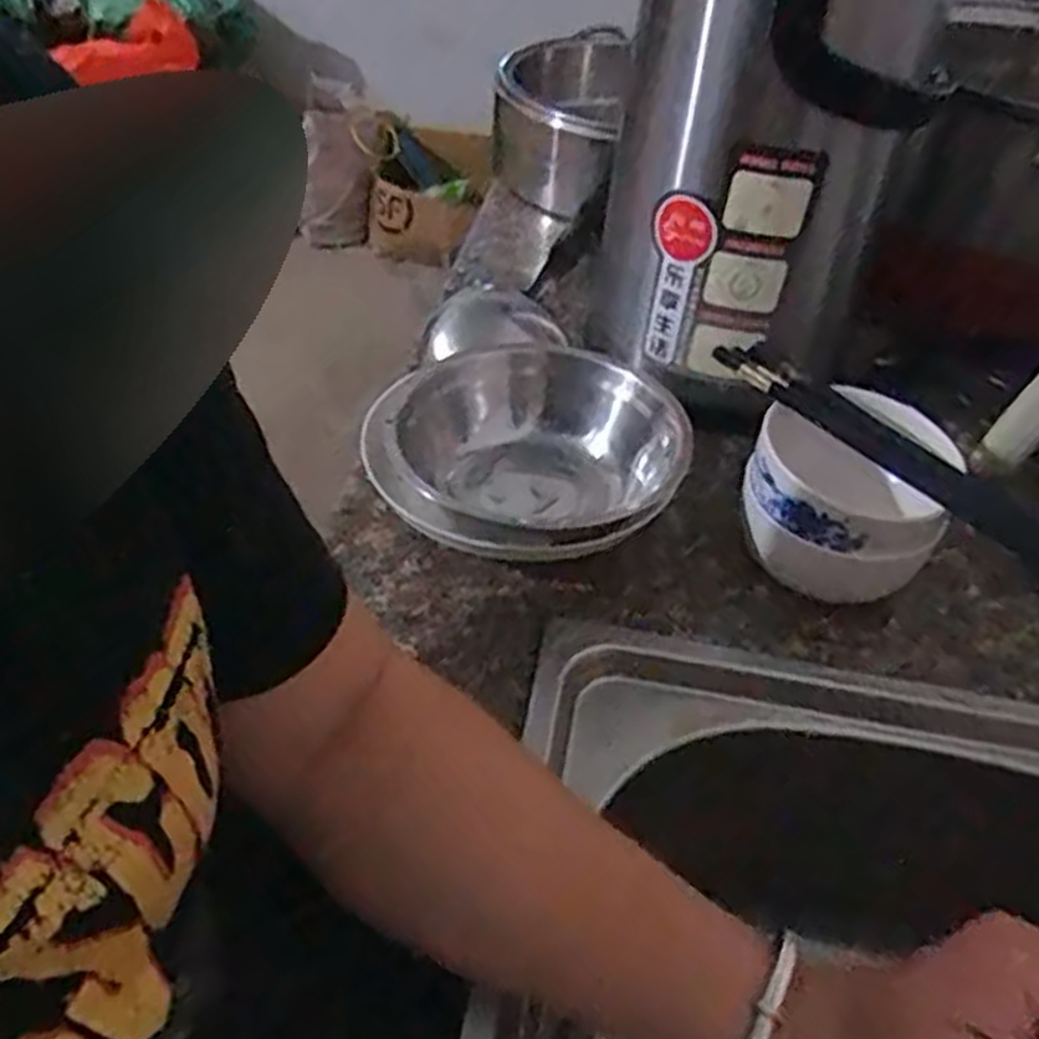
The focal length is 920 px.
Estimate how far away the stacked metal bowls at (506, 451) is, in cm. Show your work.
Endpoints: (359, 447), (694, 447)
Real size ~ 19.2 cm
Size in the image = 694 - 359 = 335 px
Depth = focal length * real size / size in the image = 920 * 19.2 / 335 = 52.7 cm
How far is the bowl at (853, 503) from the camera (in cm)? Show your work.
Endpoints: (745, 468), (965, 468)
Real size ~ 11.8 cm
Size in the image = 965 - 745 = 220 px
Depth = focal length * real size / size in the image = 920 * 11.8 / 220 = 49.3 cm
